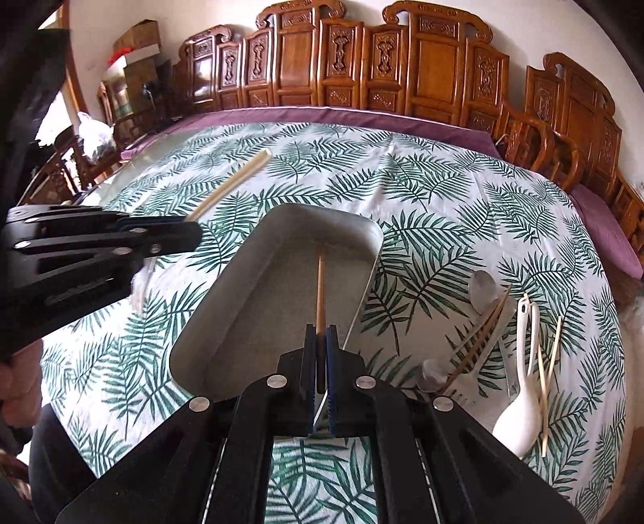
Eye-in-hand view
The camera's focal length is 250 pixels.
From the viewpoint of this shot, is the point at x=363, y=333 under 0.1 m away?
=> No
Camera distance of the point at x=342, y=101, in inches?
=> 39.9 in from the camera.
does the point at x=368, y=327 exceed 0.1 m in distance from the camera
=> Yes
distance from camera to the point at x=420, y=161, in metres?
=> Maybe 0.415 m.
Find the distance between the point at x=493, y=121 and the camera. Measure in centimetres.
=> The camera is 76.6 cm from the point at x=493, y=121.
